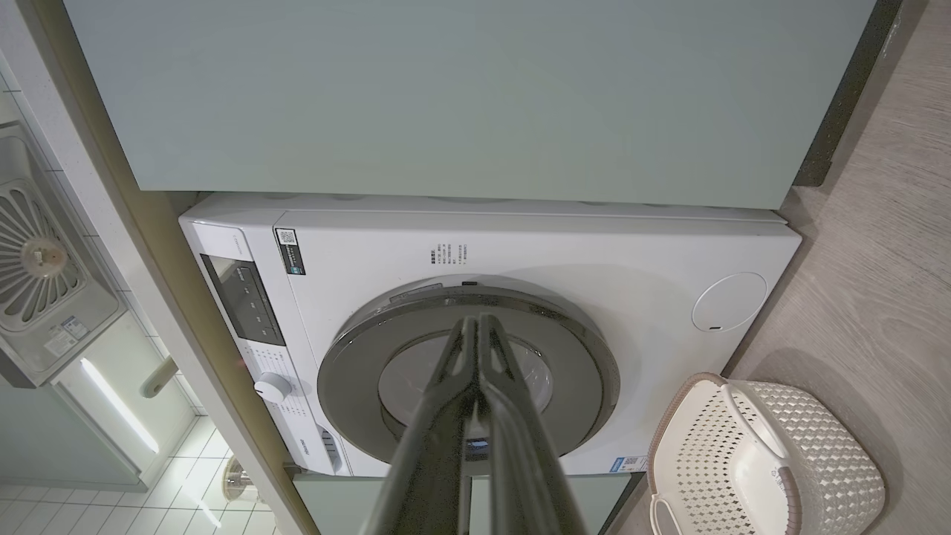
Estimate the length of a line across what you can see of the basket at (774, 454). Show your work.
Physical size ≈ 29.6 cm
Endpoints: (651, 454), (866, 454)
Size in pixels = 866 − 651 = 215 px
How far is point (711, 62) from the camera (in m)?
0.362
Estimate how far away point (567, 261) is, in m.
0.477
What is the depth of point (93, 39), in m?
0.330
